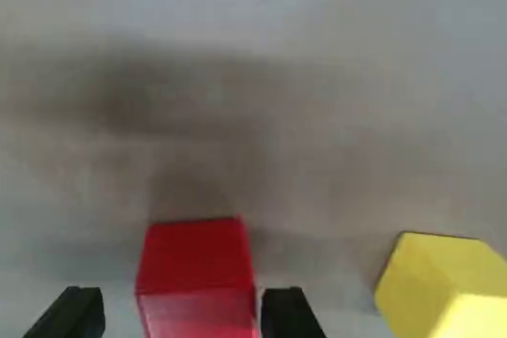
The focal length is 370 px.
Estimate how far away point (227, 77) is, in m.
0.160
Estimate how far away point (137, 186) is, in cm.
18.1
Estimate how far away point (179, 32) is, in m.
0.150
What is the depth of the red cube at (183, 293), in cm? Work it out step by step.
Physical size: about 4.5 cm
Endpoints: (136, 297), (254, 288)
Size in the image = sqrt((254 - 136)^2 + (297 - 288)^2) = 118 px
Depth = focal length * physical size / size in the image = 370 * 4.5 / 118 = 14.1 cm
